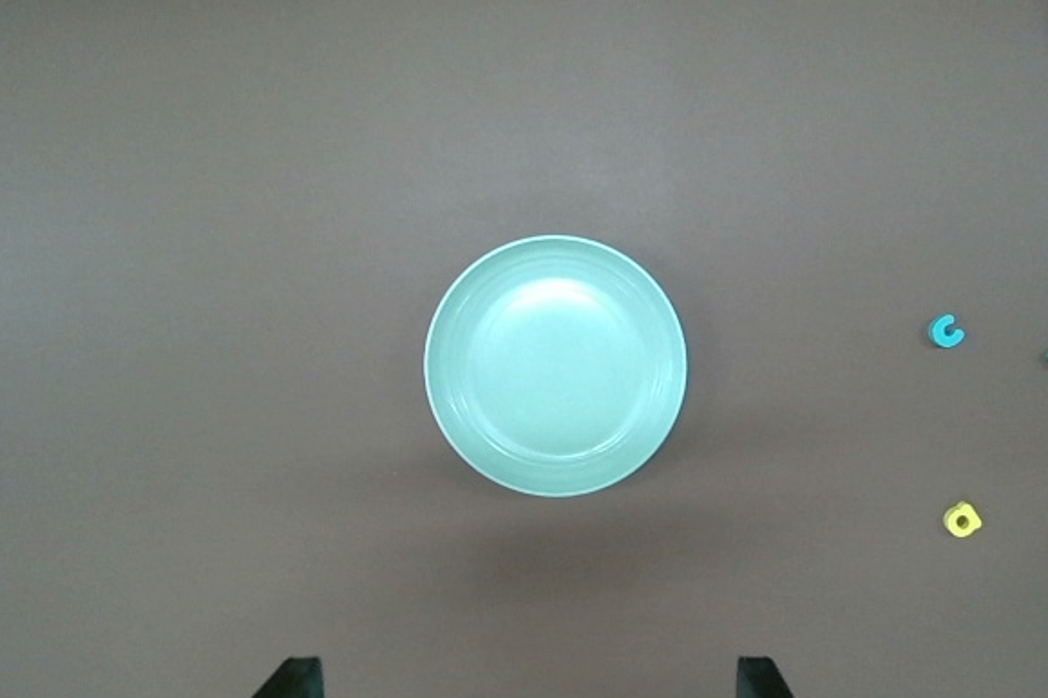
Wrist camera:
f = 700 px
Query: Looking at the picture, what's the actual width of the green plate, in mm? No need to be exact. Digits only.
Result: 197
